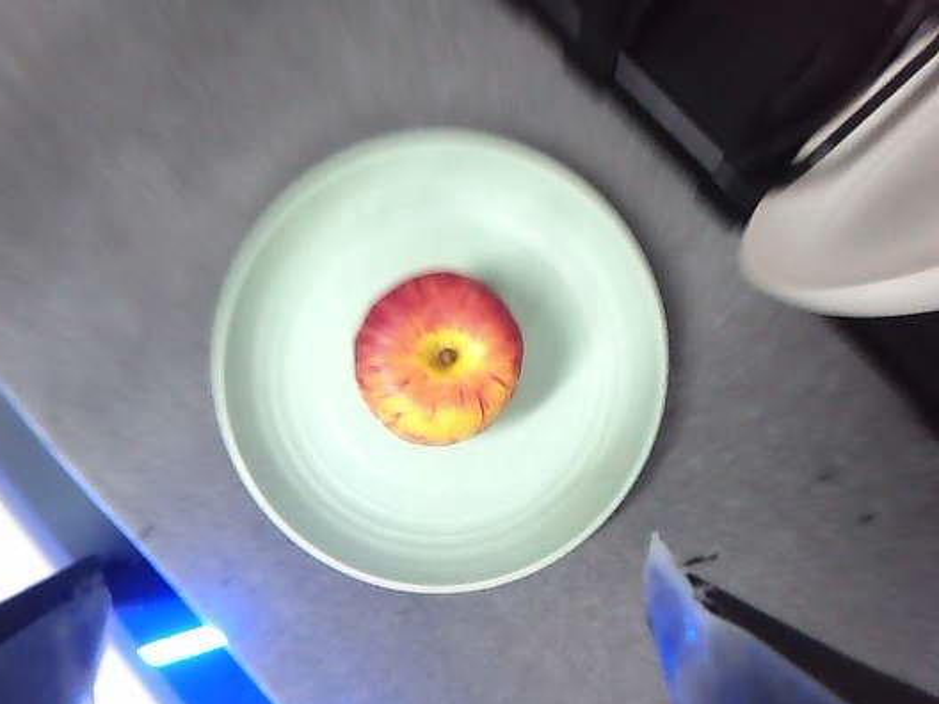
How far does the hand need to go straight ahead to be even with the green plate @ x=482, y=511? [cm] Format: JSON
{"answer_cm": 21.0}
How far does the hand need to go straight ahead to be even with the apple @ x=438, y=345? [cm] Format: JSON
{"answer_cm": 18.5}
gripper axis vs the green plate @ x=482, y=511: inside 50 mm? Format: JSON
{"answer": false}
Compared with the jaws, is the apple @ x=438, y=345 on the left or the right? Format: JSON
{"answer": "right"}
